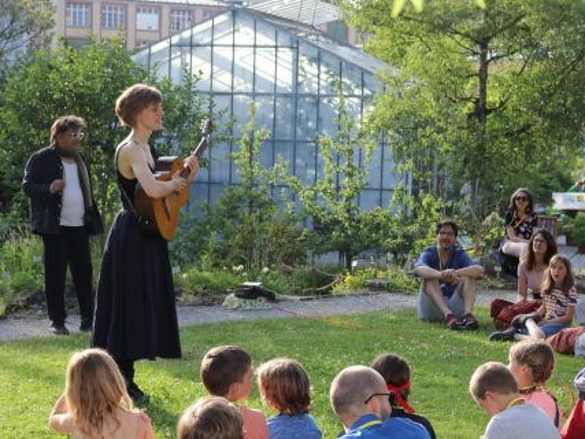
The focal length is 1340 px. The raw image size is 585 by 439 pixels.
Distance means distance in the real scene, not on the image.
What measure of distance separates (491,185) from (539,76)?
5.35m

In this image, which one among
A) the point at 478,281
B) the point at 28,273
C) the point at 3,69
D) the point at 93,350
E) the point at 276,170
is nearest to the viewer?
the point at 93,350

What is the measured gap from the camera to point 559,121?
29.9 m

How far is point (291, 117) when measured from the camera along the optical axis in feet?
91.5

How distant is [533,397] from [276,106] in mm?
21829

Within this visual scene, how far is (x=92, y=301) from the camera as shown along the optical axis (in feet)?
39.3

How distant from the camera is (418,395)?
9409mm

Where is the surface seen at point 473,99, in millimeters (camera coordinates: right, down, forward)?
(3972, -2637, 29284)

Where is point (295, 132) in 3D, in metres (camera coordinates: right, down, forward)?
(0.06, -1.80, 27.81)

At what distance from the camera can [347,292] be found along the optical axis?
1650 cm

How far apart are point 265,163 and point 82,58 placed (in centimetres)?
727

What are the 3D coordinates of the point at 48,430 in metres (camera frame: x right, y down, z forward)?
(-1.43, 1.24, 7.99)

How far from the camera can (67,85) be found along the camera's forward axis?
21.5m

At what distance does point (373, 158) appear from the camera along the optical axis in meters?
25.6

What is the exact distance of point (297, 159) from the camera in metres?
27.7

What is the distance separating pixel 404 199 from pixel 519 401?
44.0 ft

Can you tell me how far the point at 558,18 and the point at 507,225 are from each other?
14.4 meters

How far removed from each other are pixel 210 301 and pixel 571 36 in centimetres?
1668

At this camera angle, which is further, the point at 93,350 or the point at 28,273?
the point at 28,273

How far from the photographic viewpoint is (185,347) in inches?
444

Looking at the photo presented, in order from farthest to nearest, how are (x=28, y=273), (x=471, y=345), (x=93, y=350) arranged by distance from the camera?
(x=28, y=273) > (x=471, y=345) > (x=93, y=350)

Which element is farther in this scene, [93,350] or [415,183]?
[415,183]

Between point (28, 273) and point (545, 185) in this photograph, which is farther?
point (545, 185)
